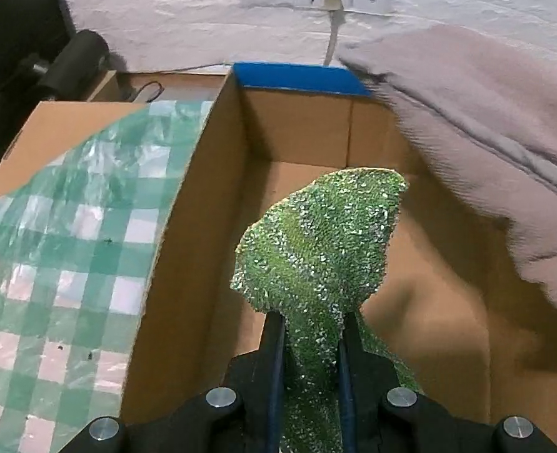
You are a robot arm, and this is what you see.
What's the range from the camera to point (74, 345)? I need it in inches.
11.2
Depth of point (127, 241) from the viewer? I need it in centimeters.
33.9
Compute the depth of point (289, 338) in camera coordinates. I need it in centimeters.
10.4
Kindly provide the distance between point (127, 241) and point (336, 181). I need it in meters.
0.276
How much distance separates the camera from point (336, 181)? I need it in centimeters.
11.4
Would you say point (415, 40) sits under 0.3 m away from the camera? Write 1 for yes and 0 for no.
1
